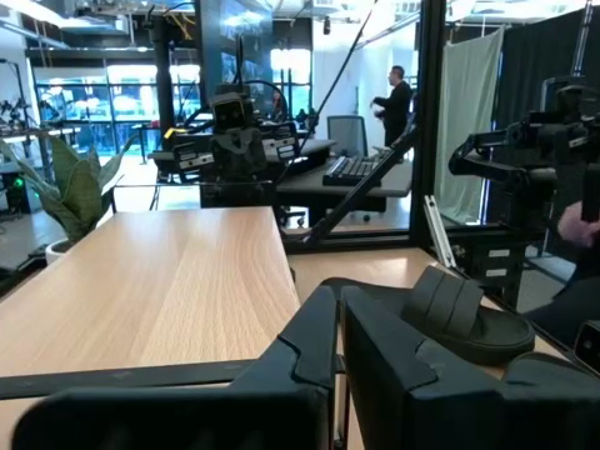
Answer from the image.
The spot at pixel (71, 111) lies at roughly 441 cm from the camera.
In camera coordinates, the spot at pixel (106, 98) has a depth of 444 cm.
The camera depth at the spot at pixel (358, 329) is 8 cm.
